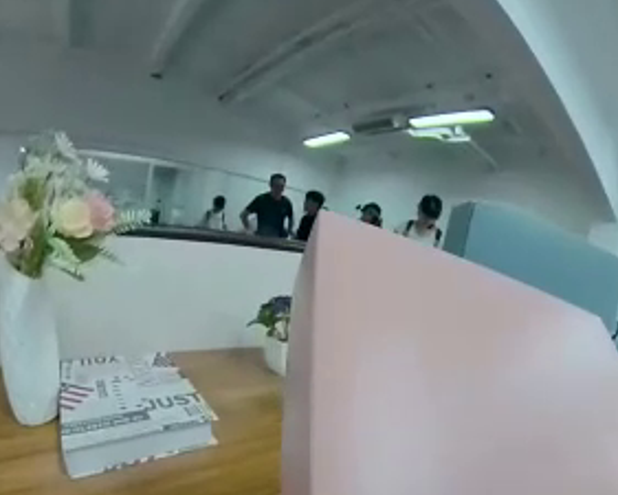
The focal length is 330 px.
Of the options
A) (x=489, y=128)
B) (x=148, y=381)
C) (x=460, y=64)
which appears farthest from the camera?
(x=489, y=128)

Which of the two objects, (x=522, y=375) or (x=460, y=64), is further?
(x=460, y=64)

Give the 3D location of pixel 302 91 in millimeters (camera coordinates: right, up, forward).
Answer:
(-185, 2444, 5484)

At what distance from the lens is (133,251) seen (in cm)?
63.0

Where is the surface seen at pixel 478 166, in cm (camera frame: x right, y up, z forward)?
(246.5, 138.4, 483.1)

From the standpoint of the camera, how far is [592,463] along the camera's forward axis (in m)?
0.072

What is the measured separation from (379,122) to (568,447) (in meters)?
5.216

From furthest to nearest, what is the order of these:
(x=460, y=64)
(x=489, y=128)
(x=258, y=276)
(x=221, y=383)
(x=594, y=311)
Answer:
(x=489, y=128)
(x=460, y=64)
(x=258, y=276)
(x=221, y=383)
(x=594, y=311)

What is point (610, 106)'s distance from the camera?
2.245 meters

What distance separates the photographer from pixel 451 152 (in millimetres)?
5259

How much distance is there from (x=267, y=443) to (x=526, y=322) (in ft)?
1.193

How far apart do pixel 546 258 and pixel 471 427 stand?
30.2 centimetres

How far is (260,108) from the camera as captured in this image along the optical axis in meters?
6.354

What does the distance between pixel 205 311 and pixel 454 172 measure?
5248 mm

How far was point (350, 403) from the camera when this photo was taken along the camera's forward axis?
0.081 meters

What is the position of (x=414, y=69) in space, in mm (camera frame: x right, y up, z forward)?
(1128, 2236, 3992)

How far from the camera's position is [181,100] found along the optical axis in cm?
565.8

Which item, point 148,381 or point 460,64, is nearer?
point 148,381

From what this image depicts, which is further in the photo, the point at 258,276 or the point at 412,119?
the point at 412,119

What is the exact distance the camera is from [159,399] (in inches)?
15.54

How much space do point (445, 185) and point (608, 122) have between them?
9.695 ft

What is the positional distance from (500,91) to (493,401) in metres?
4.547

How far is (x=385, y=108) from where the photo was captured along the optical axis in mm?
4973
